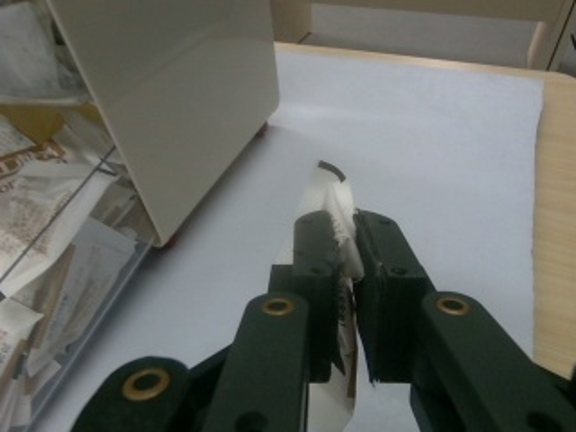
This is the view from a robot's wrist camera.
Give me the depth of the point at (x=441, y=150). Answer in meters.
0.28 meters

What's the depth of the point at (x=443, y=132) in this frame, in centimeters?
30 centimeters

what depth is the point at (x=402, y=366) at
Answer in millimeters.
78 millimeters

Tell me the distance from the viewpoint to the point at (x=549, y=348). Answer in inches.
7 inches

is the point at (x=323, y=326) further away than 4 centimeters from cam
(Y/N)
Y

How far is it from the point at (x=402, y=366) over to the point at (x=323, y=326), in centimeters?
2 centimeters

